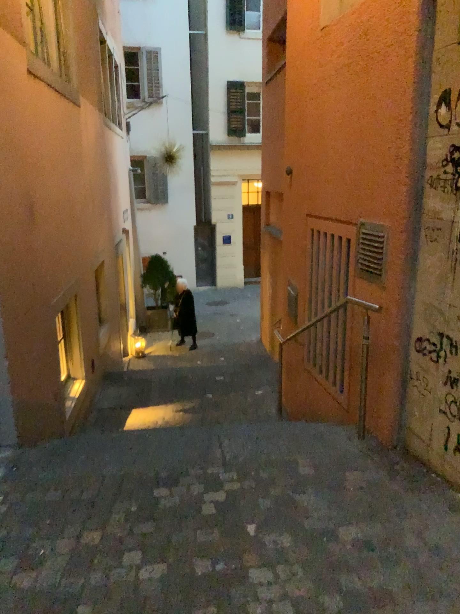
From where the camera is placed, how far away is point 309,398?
441 centimetres

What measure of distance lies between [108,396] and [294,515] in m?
2.70

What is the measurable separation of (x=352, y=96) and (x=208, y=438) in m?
2.35

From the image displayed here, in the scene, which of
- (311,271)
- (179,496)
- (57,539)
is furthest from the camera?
(311,271)

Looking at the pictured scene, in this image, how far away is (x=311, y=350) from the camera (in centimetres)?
430

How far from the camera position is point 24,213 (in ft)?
11.1

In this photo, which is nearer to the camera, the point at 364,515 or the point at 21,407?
the point at 364,515

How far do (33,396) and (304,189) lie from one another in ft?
8.67

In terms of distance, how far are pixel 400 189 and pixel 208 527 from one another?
78.0 inches

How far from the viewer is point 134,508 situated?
2.48 metres

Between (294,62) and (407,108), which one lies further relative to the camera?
(294,62)

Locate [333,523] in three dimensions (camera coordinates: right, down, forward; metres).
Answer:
(0.47, 1.00, 2.31)

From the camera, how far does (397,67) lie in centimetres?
269

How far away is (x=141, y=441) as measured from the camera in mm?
3256

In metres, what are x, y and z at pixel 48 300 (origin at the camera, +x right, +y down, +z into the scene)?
(-1.37, 0.00, 3.87)

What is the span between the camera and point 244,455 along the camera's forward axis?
3006 millimetres

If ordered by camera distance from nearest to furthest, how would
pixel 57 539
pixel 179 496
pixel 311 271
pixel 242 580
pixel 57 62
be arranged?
pixel 242 580, pixel 57 539, pixel 179 496, pixel 311 271, pixel 57 62

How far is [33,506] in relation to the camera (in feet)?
8.28

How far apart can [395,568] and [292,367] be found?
103 inches

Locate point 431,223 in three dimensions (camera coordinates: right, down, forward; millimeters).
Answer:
(1058, -403, 2672)

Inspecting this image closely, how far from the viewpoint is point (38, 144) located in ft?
12.9

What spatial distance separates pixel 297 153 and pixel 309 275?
1.12 meters

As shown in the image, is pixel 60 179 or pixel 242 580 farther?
pixel 60 179
